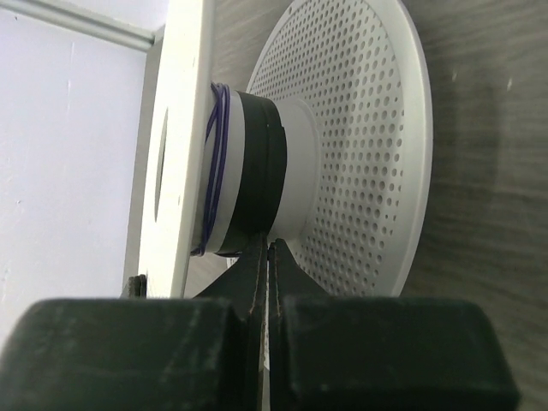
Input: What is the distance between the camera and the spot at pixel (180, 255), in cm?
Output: 9.4
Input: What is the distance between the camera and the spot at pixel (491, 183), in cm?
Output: 11.4
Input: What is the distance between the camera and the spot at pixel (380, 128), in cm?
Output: 12.6
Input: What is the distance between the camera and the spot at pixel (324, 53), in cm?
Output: 16.0
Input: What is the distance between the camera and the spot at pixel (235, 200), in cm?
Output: 13.6
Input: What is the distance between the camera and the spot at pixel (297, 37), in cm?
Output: 18.2
